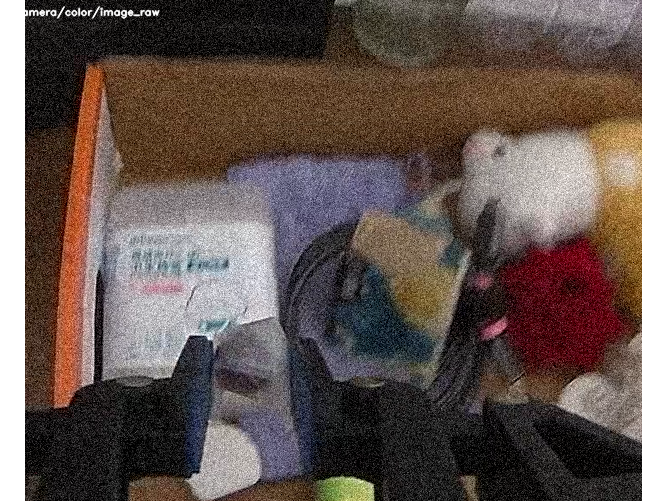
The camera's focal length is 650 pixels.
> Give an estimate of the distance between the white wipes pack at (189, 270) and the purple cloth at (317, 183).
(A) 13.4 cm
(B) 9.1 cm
B
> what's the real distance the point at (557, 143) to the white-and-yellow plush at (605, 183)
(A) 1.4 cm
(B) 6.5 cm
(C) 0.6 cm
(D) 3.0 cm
D
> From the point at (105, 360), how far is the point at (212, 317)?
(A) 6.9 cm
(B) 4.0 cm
B
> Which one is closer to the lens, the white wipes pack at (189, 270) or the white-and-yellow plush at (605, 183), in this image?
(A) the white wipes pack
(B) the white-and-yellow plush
A
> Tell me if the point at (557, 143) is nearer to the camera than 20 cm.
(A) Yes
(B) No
B
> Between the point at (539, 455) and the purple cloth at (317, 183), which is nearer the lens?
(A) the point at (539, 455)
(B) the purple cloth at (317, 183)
A
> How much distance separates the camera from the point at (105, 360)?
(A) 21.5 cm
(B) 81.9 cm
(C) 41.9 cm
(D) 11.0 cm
A
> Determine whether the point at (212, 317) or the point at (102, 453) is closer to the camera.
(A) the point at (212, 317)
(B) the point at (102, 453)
B
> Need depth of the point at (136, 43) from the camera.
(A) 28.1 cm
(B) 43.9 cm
A
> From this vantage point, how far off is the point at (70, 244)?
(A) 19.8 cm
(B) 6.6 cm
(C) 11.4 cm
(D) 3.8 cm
A
